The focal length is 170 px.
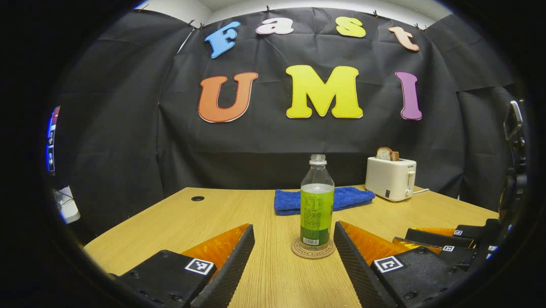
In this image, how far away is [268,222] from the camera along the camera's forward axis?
0.377 meters

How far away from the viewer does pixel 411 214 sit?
303mm

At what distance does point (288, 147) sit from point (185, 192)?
48.3 centimetres

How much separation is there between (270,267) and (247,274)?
0.140 feet

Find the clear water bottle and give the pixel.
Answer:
[316, 202]

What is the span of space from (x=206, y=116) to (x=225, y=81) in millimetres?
210

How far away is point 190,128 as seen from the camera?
682mm

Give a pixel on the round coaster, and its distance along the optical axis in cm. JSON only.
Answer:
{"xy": [312, 254], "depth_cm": 23.3}

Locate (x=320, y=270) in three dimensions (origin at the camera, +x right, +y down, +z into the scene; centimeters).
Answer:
(6.9, 21.1, 18.8)

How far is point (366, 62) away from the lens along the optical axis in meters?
0.592

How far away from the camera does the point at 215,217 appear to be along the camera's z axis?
1.297ft

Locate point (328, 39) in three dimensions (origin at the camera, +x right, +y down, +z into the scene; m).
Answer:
(0.262, -0.690, 0.616)

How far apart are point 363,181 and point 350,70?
0.598 metres

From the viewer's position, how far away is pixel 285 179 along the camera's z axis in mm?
657

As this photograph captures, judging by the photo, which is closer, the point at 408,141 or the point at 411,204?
the point at 411,204

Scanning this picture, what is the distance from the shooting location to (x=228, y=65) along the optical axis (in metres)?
0.692

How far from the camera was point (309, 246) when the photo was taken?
249 mm

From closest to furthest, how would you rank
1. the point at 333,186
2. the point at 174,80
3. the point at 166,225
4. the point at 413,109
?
the point at 333,186
the point at 166,225
the point at 413,109
the point at 174,80

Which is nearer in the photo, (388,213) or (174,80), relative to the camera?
(388,213)
